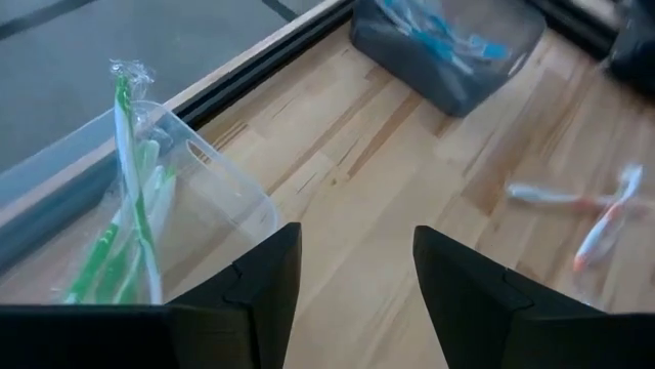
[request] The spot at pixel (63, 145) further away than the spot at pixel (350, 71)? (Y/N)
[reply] N
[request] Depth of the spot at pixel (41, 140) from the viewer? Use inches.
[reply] 45 inches
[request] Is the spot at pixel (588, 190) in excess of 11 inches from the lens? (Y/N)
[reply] Y
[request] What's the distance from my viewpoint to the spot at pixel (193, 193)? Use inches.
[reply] 11 inches
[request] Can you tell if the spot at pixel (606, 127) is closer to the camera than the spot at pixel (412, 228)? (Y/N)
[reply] N
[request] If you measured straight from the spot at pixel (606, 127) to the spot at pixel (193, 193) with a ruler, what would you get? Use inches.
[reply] 21 inches
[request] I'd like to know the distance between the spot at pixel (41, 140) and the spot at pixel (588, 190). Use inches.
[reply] 60 inches
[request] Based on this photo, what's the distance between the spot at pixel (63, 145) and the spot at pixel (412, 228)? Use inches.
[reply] 11 inches
